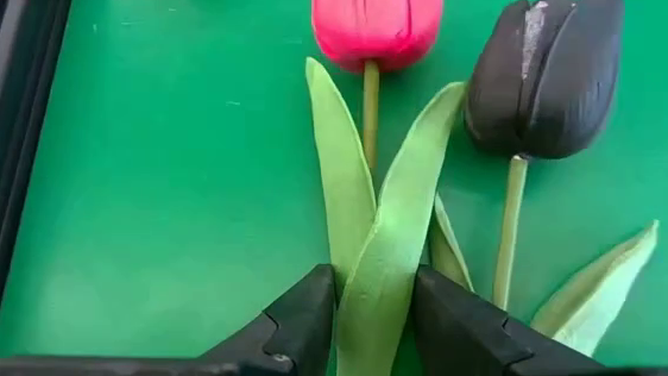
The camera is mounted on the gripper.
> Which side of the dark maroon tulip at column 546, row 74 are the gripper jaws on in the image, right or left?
left
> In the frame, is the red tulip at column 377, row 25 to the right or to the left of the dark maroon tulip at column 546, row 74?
left
